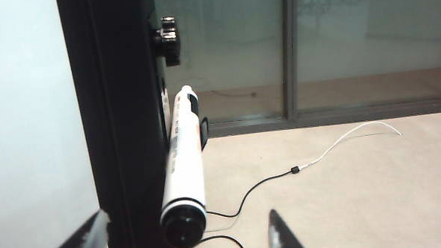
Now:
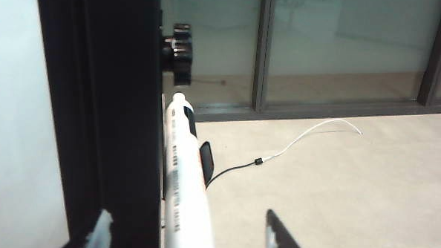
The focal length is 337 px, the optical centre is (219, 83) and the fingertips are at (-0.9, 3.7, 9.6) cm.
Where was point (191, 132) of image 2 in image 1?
[192, 111]
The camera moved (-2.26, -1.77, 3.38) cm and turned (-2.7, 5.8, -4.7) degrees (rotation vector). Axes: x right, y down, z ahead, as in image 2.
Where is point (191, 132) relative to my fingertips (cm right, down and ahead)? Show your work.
Same point in image 1: (192, 111)
Lens distortion: small
Without the rotation = (192, 111) rotated by (2.7, -5.8, 4.7) degrees = (156, 92)
Disparity in y = 92 − 132 = -40 px
Pixels from centre = 92 − 83 = 9 px
Depth = (focal length × move down − pixels from centre × move ahead) ÷ disparity = (337 × (-1.77) − 9 × 3.38) ÷ (-40) = (-596.49 − 30.42) ÷ (-40) = -626.91 ÷ (-40) = 15.7 cm
Right of the camera = (x − centre x) × depth ÷ focal length = (191 − 219) × 15.7 ÷ 337 = -1.3 cm
Down from the camera = (y − centre y) × depth ÷ focal length = (132 − 83) × 15.7 ÷ 337 = 2.3 cm
Offset = (right, down, depth) − fingertips = (-1.3, 2.3, 15.7) − (-0.9, 3.7, 9.6) = (-0.4, -1.4, 6.1) cm
Between the fingers? no
